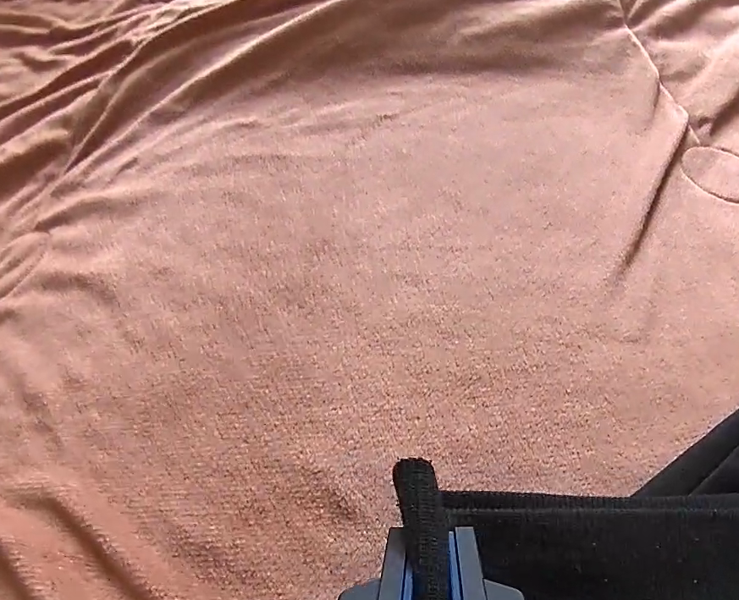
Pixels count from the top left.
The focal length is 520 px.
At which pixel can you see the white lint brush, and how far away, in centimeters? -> Can't see any white lint brush
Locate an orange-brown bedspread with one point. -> 339,200
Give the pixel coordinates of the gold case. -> Not in the image
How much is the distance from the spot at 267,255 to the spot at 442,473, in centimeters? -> 11.7 cm
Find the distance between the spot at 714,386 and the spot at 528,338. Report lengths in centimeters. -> 7.2 cm
